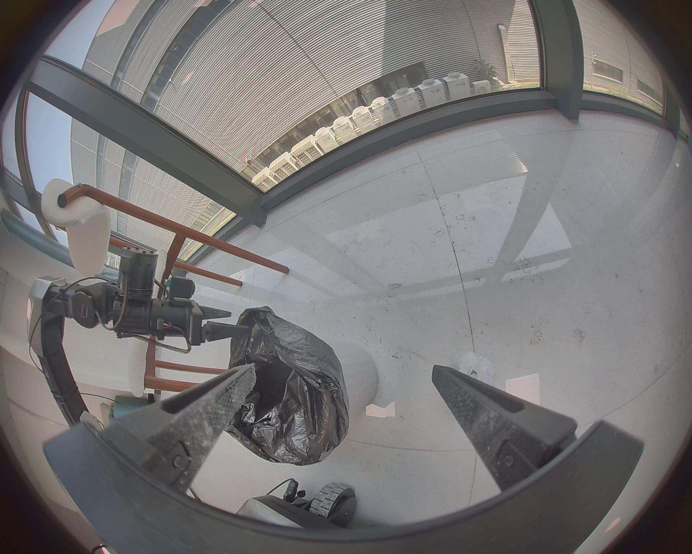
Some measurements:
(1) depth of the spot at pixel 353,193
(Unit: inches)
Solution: 26.1 inches
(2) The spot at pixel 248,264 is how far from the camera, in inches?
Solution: 35.4 inches
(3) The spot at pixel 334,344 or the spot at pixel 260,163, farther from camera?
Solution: the spot at pixel 260,163
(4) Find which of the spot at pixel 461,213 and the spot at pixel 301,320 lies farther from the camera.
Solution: the spot at pixel 301,320
